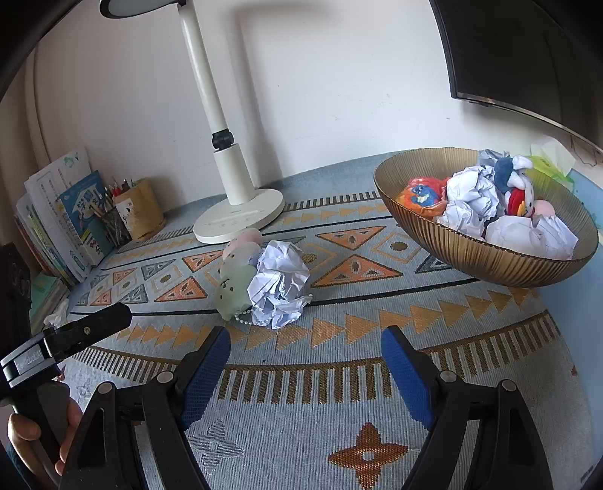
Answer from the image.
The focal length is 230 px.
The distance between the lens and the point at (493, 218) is 15.4 centimeters.
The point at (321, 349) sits 16.4 centimeters from the camera.
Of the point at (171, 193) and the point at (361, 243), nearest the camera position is the point at (361, 243).
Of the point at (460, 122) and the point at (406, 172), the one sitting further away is the point at (460, 122).
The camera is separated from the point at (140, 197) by 37.4 centimeters.
